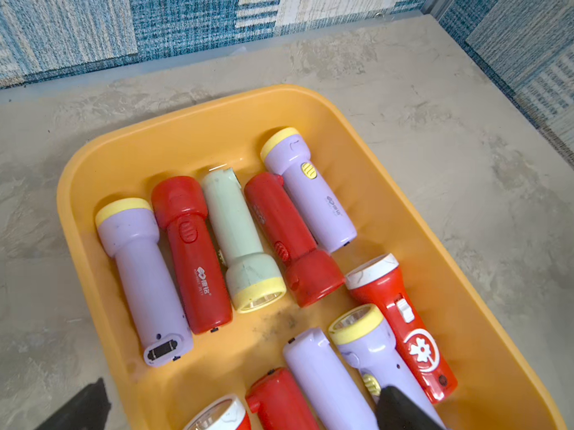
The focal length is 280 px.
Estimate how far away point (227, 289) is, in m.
0.23
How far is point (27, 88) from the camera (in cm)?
29.4
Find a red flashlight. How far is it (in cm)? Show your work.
Location: (314, 278)
Opposite edges: (255, 176), (324, 296)
Span in the image = sqrt((324 - 255)**2 + (296 - 176)**2) = 138 px
True span ~ 12.0 cm
Depth = focal length * true span / span in the image = 280 * 12.0 / 138 = 24.3 cm
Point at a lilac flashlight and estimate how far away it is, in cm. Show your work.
Location: (284, 153)
Opposite edges: (273, 135), (342, 246)
Span in the image = sqrt((342 - 273)**2 + (246 - 135)**2) = 131 px
True span ~ 12.1 cm
Depth = focal length * true span / span in the image = 280 * 12.1 / 131 = 25.9 cm
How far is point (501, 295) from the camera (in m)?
0.30
